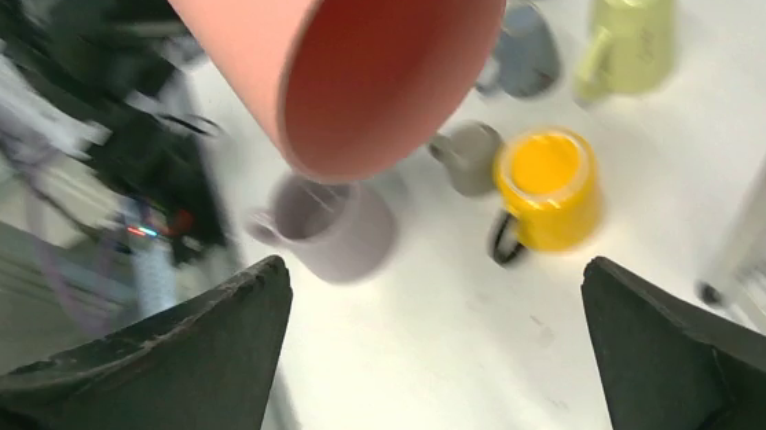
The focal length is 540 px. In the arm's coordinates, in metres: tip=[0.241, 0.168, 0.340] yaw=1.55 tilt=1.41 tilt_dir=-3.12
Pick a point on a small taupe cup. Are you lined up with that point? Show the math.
Small taupe cup: pixel (465, 153)
Where the gripper would land if lowered vertically: (554, 426)
Error right in the image ≈ -0.055 m
Error up in the image ≈ 0.237 m
Image right, in the arm's axes = (cos(yaw), sin(yaw)) = (cos(1.55), sin(1.55)) = (0.021, 1.000)
Image up, in the arm's axes = (-sin(yaw), cos(yaw)) = (-1.000, 0.021)
Move = error right × image right + error up × image up = -0.055 × (0.021, 1.000) + 0.237 × (-1.000, 0.021) = (-0.238, -0.050) m
Target = tip + move = (0.241, 0.168) + (-0.238, -0.050) = (0.003, 0.118) m
Distance to move = √((-0.238)² + (-0.050)²) = 0.243 m
Lined up (within 0.02 m)? 0.243 ≥ 0.02, so no
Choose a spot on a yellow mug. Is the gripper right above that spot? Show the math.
Yellow mug: pixel (545, 168)
Where the gripper would land if lowered vertically: (554, 426)
Error right in the image ≈ 0.019 m
Error up in the image ≈ 0.187 m
Image right, in the arm's axes = (cos(yaw), sin(yaw)) = (cos(1.55), sin(1.55)) = (0.021, 1.000)
Image up, in the arm's axes = (-sin(yaw), cos(yaw)) = (-1.000, 0.021)
Move = error right × image right + error up × image up = 0.019 × (0.021, 1.000) + 0.187 × (-1.000, 0.021) = (-0.187, 0.023) m
Target = tip + move = (0.241, 0.168) + (-0.187, 0.023) = (0.054, 0.191) m
Distance to move = √((-0.187)² + 0.023²) = 0.188 m
Lined up (within 0.02 m)? 0.188 ≥ 0.02, so no
